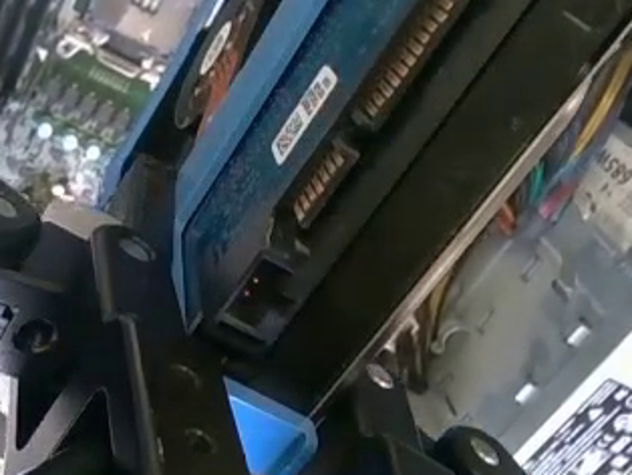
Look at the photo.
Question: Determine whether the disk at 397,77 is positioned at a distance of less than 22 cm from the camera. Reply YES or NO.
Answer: YES

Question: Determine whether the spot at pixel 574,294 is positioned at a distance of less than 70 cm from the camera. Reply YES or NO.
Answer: YES

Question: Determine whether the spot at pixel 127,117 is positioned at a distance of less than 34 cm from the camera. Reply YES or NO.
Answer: NO

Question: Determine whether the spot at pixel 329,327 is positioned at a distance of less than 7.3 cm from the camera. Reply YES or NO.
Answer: NO

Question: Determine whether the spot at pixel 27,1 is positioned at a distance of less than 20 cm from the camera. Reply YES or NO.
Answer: NO

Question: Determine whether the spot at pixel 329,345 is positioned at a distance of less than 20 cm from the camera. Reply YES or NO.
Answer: YES

